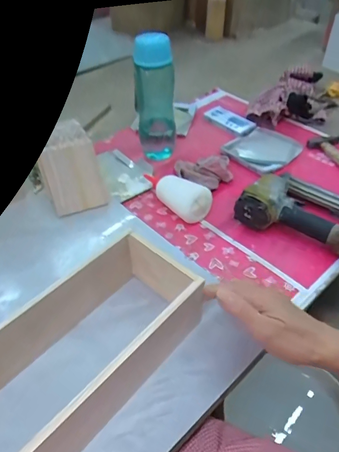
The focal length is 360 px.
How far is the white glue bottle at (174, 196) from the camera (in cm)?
63.2
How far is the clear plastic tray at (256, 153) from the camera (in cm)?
75.3
